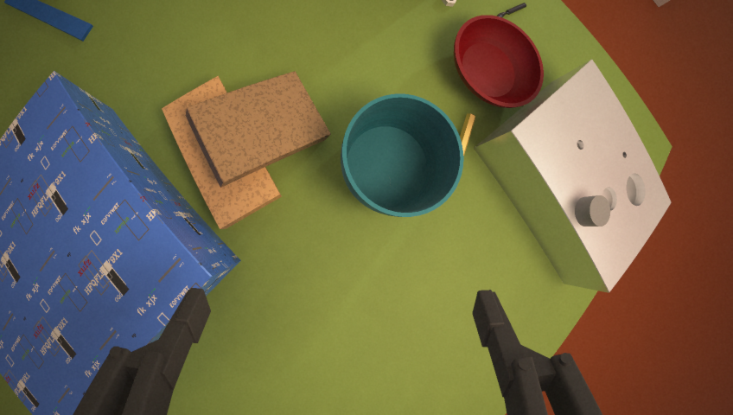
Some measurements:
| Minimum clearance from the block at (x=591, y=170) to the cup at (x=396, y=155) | 0.039 meters |
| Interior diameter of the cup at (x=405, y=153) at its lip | 0.078 meters |
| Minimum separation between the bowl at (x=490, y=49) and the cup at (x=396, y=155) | 0.050 meters |
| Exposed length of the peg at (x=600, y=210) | 0.018 meters |
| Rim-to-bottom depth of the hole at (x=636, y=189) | 0.012 meters |
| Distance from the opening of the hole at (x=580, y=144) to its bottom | 0.006 meters |
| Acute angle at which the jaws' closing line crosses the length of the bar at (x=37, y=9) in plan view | 27° |
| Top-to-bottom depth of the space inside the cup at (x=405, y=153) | 0.055 meters |
